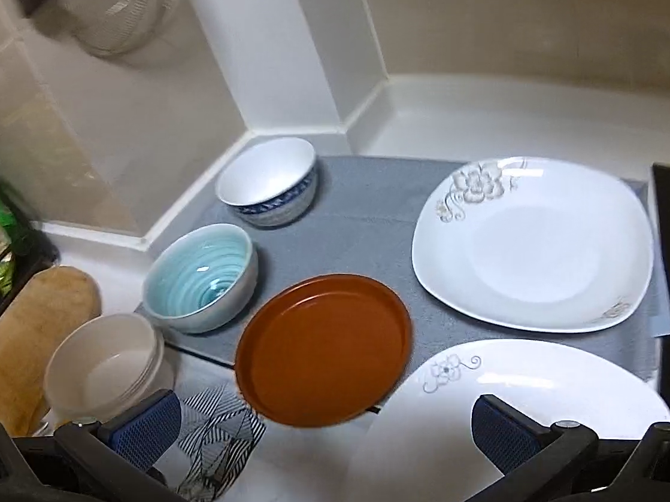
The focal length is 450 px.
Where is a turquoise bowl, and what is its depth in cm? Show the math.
Position in the image: (203, 279)
Opposite edges: (158, 325), (249, 234)
Span in pixels = sqrt((249 - 158)^2 + (325 - 234)^2) = 129 px
Real span: about 12.4 cm
Depth = focal length * real span / span in pixels = 450 * 12.4 / 129 = 43.3 cm
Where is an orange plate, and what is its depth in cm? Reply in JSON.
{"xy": [326, 350], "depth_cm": 36.2}
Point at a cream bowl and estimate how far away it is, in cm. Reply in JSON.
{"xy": [107, 368], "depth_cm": 40.2}
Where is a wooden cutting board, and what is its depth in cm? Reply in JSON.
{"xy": [2, 356], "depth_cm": 48.1}
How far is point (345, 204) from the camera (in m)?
0.495
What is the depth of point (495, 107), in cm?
53.6
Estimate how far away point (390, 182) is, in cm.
49.4
